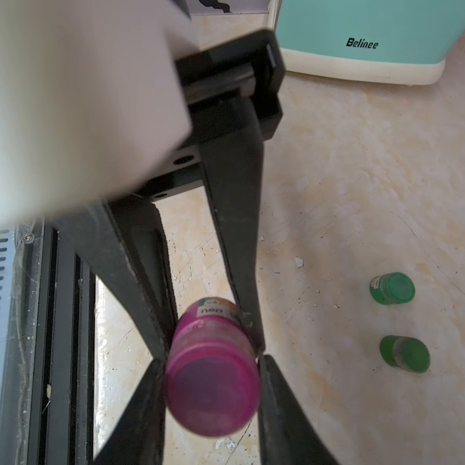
(1) Quick one: depth of the green jar @ 391,288?
Solution: 11.9 inches.
(2) How far across, left or right, is the green jar @ 391,288 from the jaws?
Solution: Right by 8.3 inches.
